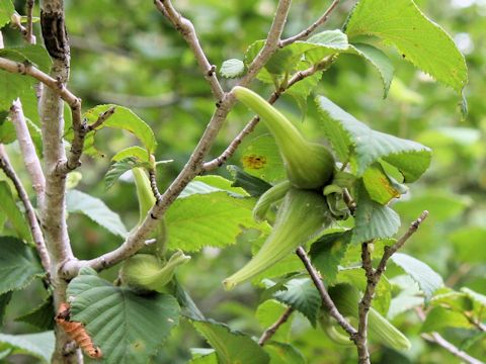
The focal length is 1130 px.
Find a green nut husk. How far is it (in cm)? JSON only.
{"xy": [288, 232], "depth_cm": 38.3}
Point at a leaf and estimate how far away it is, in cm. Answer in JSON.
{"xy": [371, 143], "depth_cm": 36.2}
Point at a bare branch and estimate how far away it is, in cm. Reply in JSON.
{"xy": [27, 149], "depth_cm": 47.9}
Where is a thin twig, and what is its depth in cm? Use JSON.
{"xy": [257, 118], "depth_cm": 41.2}
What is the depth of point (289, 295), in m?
0.471
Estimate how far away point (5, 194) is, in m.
0.491
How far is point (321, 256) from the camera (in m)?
0.414
